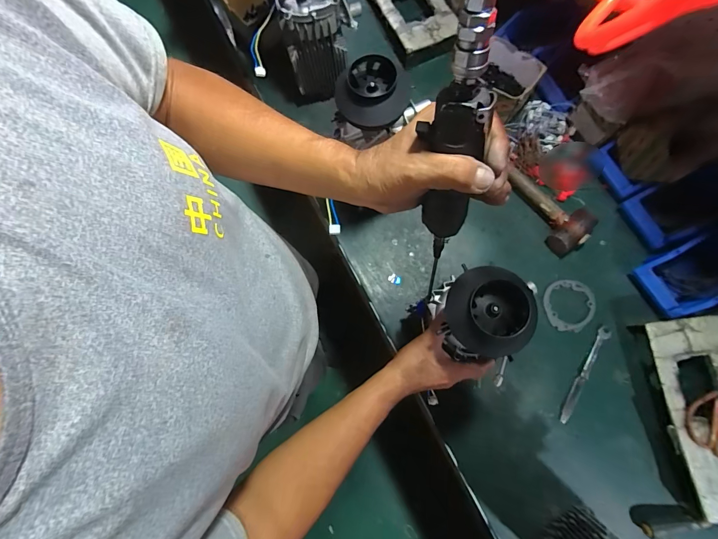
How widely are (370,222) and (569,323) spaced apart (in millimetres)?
462

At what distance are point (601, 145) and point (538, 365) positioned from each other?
1.586 ft

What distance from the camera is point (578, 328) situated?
0.695 m

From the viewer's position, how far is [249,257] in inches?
12.81

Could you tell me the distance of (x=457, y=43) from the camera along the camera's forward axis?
0.216 metres

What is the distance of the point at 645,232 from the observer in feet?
2.302

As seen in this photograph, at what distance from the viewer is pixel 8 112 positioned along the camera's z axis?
151mm

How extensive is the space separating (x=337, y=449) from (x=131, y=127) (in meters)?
0.358

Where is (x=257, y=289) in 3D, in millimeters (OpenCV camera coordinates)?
(-97, 19, 327)

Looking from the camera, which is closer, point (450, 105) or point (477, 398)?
point (450, 105)

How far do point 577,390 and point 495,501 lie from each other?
0.264m

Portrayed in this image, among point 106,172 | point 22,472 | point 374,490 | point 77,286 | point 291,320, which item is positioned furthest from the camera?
point 374,490

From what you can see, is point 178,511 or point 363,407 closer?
point 178,511

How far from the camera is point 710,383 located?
0.643 m

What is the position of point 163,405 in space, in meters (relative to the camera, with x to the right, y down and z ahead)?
(-0.103, 0.072, 0.181)

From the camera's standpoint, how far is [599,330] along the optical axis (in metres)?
0.689

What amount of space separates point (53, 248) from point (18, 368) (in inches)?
1.95

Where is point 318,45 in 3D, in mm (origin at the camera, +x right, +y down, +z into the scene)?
(-81, -452, 694)

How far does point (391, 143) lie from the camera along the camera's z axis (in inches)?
11.54

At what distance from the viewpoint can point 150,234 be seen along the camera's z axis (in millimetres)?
197

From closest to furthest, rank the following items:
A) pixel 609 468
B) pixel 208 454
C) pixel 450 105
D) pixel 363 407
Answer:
pixel 208 454 < pixel 450 105 < pixel 363 407 < pixel 609 468

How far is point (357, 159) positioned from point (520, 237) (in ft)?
1.843

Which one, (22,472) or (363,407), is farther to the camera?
(363,407)
